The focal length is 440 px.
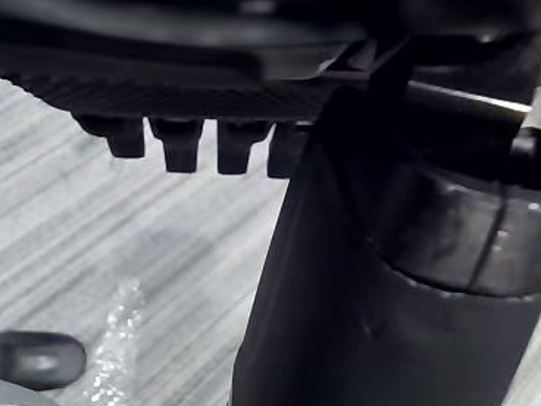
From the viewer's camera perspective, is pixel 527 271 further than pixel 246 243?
No

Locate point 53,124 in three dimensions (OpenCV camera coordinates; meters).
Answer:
(-0.313, -0.112, 0.612)

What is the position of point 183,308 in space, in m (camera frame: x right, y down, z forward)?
(-0.130, 0.156, 0.622)

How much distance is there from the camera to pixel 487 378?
55mm

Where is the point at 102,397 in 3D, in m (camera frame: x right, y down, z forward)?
(-0.228, 0.264, 0.553)

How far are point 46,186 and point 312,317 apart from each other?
621 mm

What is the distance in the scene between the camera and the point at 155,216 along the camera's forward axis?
0.64 m

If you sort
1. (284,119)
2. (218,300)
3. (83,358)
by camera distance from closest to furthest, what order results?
(284,119), (83,358), (218,300)

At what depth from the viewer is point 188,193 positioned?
2.181 feet

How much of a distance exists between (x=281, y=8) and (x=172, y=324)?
613 millimetres

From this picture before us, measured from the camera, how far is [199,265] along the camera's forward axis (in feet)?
2.12

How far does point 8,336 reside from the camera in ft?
1.71

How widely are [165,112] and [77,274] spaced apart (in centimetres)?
56.7

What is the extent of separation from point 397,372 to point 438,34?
0.04 m

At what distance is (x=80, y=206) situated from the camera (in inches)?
23.59

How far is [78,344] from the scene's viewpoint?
542mm

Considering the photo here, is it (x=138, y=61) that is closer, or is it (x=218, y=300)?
(x=138, y=61)

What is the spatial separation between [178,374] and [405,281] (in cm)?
61.6

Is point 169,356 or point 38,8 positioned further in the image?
point 169,356

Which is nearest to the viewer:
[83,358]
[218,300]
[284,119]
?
[284,119]

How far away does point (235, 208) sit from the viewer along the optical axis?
68.9cm

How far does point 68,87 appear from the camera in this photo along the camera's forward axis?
0.07 meters
